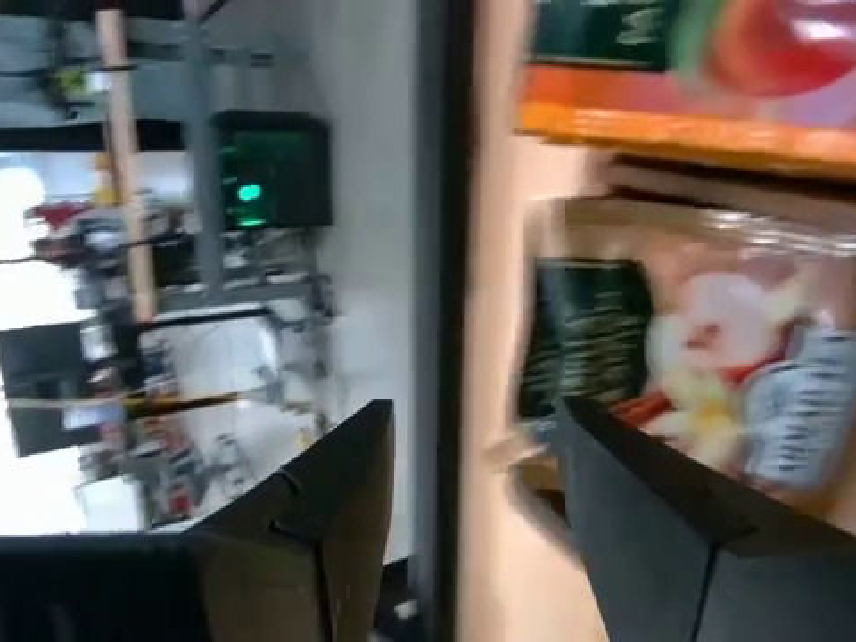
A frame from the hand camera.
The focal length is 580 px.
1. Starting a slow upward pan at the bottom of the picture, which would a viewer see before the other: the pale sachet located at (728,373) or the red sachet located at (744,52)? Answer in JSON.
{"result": "the pale sachet"}
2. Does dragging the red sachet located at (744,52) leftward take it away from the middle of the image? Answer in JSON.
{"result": "no"}
